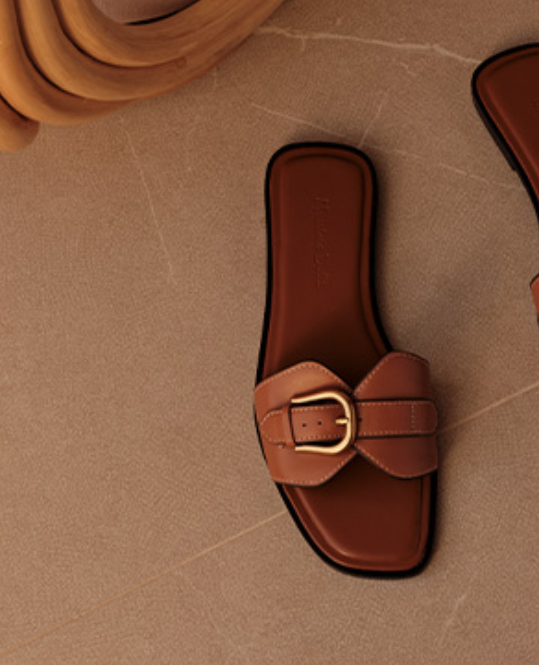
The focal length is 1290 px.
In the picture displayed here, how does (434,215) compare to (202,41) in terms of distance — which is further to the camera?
(434,215)

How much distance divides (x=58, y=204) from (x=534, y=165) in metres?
0.42

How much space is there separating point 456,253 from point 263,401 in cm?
21

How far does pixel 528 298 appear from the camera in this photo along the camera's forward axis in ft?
3.67

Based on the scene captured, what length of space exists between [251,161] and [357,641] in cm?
41

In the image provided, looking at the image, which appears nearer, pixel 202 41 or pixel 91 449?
pixel 202 41

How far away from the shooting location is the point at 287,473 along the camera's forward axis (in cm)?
106

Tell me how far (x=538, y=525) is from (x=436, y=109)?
37 cm

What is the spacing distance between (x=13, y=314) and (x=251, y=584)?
30cm

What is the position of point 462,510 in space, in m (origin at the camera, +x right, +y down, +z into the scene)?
(0.16, 0.15, 1.11)

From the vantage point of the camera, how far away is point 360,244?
1102mm

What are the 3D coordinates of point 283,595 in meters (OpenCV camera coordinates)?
(0.01, 0.22, 1.11)

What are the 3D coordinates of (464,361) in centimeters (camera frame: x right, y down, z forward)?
(17, 2, 112)

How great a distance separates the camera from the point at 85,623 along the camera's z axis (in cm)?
111

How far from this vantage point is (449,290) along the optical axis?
112 centimetres

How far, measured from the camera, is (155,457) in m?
1.11

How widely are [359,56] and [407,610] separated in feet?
1.57

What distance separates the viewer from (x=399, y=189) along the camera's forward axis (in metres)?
1.13

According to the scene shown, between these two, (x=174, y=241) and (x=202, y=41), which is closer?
(x=202, y=41)

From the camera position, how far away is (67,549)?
1111 millimetres

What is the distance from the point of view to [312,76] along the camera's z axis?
3.71 ft
